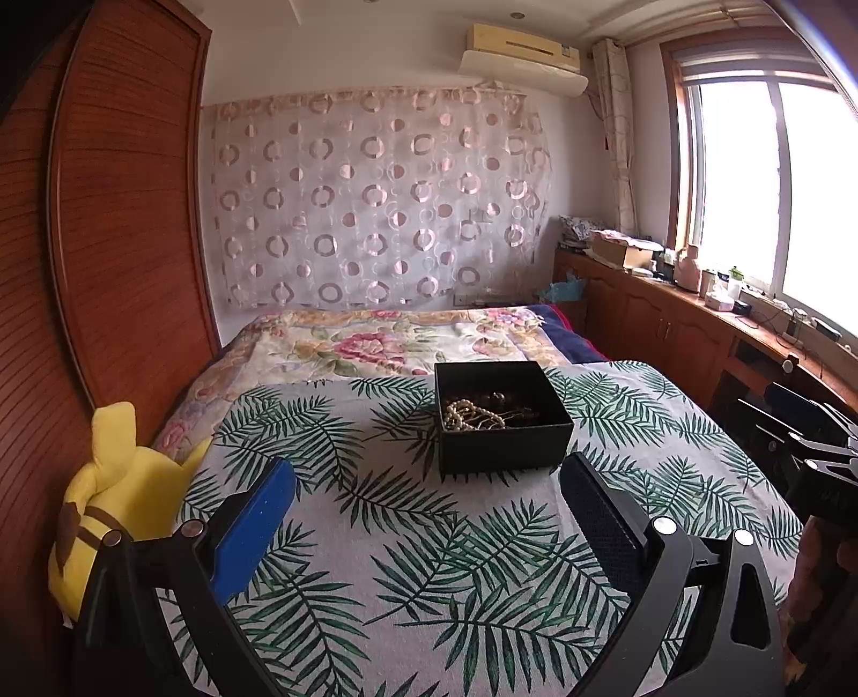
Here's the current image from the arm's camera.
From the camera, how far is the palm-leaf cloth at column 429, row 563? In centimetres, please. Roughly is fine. About 23 cm.
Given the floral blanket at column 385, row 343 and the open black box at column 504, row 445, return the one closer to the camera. The open black box sits closer.
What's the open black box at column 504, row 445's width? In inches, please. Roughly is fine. About 5 in, judging by the image.
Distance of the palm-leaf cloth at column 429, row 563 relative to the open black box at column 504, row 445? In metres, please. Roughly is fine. I get 0.13 m.
